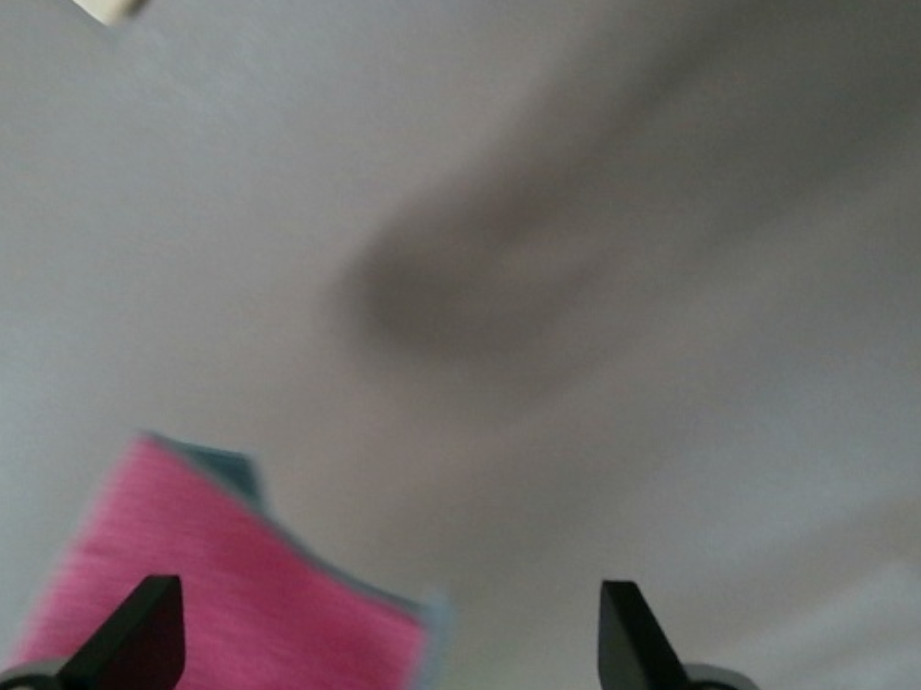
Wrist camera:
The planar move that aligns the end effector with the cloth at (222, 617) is 41 millimeters left and 7 millimeters down.
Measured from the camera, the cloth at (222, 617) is 166 millimeters away.
